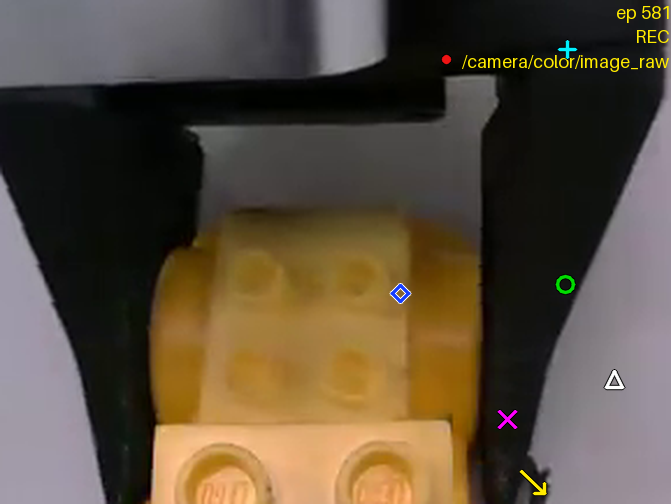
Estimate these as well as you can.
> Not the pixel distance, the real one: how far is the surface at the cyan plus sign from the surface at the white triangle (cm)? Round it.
I'd say 8 centimeters.
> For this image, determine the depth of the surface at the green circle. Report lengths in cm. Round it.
Looks like 13 centimeters.
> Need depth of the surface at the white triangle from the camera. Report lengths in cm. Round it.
It's roughly 18 centimeters from the lens.
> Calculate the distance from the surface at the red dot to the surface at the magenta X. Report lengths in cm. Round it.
6 centimeters or so.
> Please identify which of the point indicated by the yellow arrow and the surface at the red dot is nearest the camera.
Looks like the surface at the red dot.
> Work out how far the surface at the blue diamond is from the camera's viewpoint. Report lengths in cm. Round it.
It's 14 centimeters away.
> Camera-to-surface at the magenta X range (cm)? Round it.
Estimated at 14 centimeters.
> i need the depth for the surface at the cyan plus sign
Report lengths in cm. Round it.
Around 12 centimeters.
